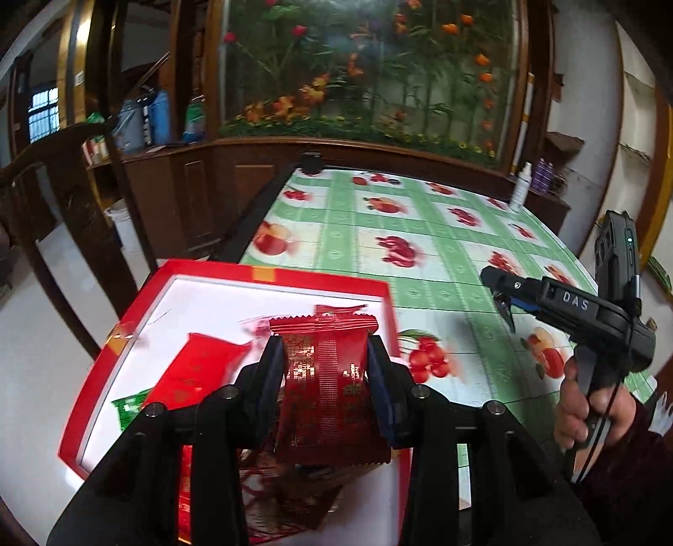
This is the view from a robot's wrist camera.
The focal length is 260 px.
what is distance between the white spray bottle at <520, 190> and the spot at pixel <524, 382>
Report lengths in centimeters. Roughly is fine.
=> 70 centimetres
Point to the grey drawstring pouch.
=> Not found
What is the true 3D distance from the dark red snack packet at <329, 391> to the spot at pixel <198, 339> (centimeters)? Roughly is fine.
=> 15 centimetres
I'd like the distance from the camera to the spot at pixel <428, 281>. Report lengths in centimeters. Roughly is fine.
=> 34 centimetres
